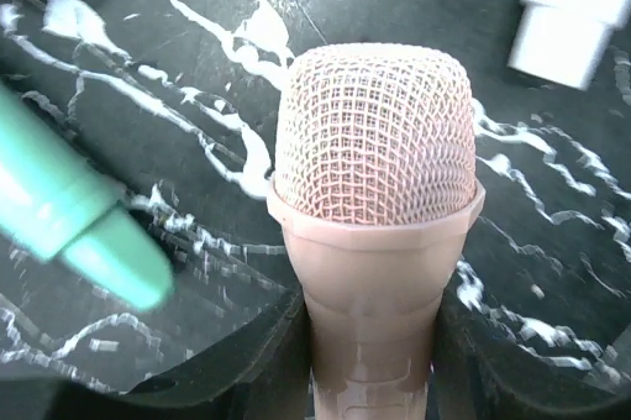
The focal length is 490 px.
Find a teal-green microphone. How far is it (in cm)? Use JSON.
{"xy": [54, 205], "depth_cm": 14.8}
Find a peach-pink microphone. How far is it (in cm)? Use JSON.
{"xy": [376, 199], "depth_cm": 9.4}
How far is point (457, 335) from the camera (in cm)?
10.3
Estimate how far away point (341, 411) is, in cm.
13.5
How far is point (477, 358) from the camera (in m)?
0.088
